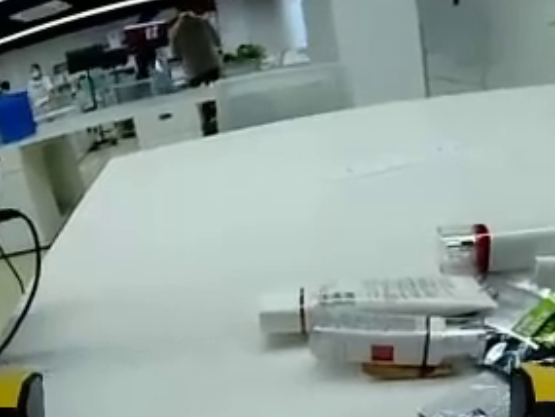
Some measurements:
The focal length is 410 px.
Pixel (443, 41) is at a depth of 3.10m.
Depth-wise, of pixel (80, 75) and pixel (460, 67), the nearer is pixel (460, 67).
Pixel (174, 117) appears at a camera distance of 2.30m.
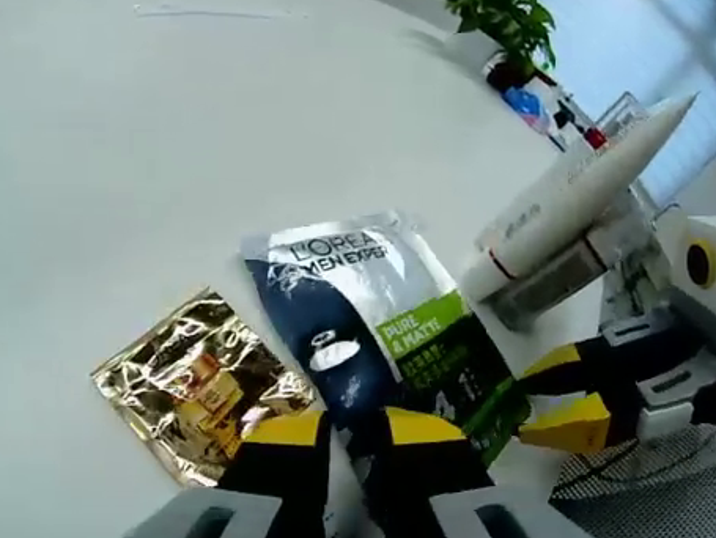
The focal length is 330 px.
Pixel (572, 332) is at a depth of 0.26m.
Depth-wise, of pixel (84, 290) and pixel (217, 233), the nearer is pixel (84, 290).
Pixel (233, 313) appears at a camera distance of 0.13m.
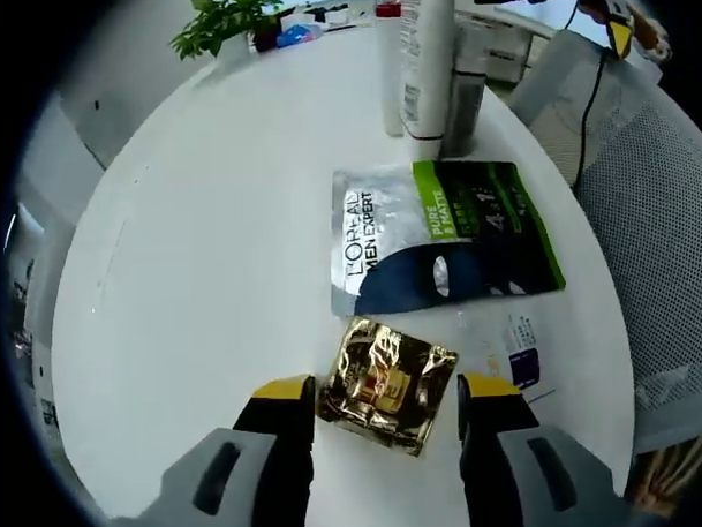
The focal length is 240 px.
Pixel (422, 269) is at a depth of 0.14m.
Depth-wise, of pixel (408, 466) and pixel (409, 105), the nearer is pixel (408, 466).
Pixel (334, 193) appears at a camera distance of 0.18m.
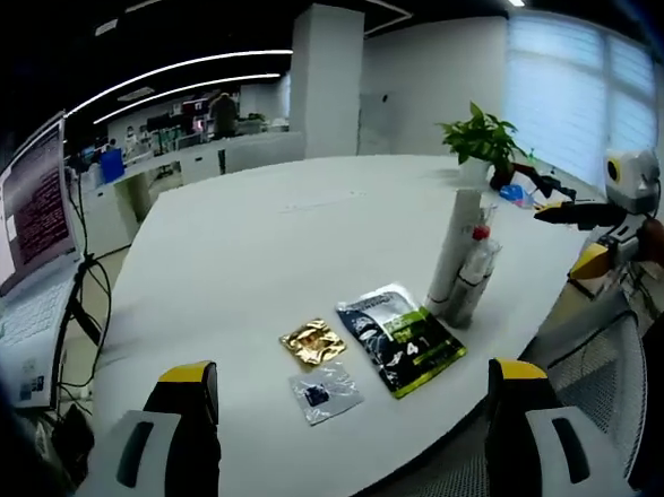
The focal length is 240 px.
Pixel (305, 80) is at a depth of 2.22m.
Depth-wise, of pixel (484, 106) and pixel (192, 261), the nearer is pixel (192, 261).
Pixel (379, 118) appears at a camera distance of 2.91m.
